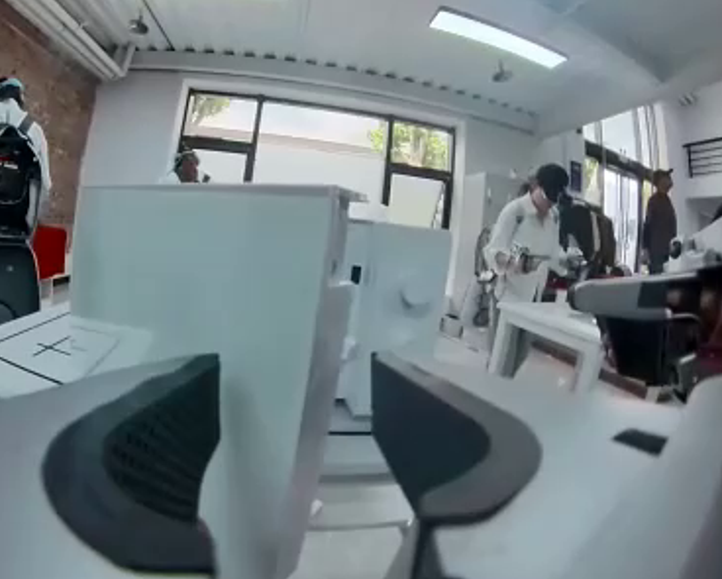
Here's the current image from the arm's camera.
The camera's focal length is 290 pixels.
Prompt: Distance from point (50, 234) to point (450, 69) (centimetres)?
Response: 409.9 centimetres

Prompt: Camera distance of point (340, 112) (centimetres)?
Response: 314.2 centimetres

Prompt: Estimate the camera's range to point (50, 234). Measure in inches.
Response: 58.3 inches

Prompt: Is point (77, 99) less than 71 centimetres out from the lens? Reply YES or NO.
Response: NO

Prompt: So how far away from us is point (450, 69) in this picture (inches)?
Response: 102.9 inches

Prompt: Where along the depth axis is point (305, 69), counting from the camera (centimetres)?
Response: 256.3 centimetres

